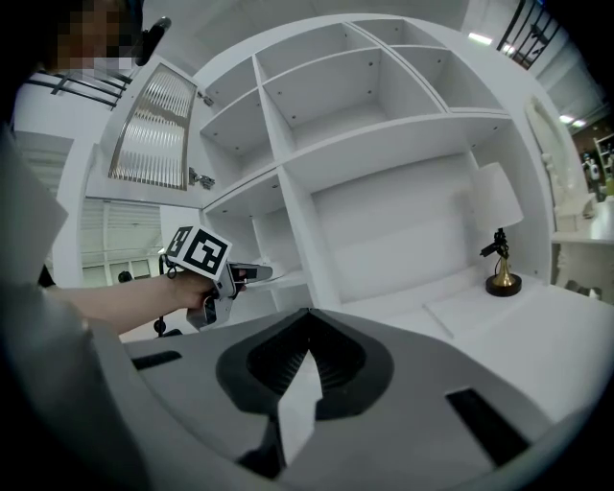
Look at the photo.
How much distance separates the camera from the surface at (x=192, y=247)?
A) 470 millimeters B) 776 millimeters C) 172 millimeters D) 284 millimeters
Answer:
C)
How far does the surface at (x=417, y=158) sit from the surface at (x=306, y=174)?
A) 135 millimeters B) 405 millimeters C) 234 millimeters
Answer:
B)
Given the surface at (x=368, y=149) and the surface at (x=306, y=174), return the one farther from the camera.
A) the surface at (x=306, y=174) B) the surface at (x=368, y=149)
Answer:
A)
